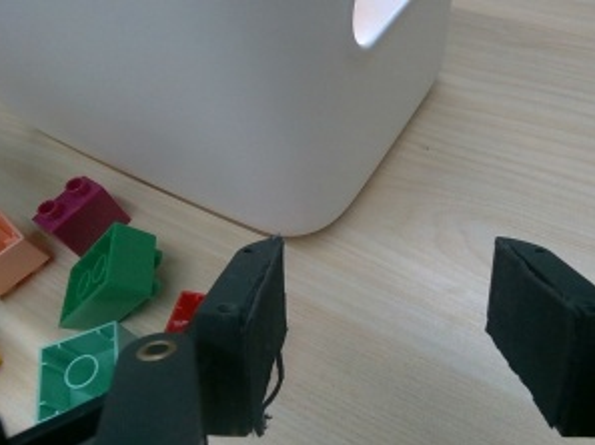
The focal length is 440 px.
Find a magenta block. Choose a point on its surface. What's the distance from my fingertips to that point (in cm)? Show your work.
Where the fingertips would meet: at (384, 265), depth ≈ 11.2 cm
Magenta block: at (75, 215), depth ≈ 20.8 cm
Forward = object depth − fingertip depth = 20.8 − 11.2 = 9.6 cm
Right of the fingertips ≈ -14.1 cm
Down from the fingertips ≈ -1.8 cm
Straight-line distance = √(forward² + right² + down²) = √(9.6² + (-14.1)² + (-1.8)²) = 17.2 cm
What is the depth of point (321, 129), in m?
0.162
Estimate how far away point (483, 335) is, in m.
0.184
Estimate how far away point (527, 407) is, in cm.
16.7
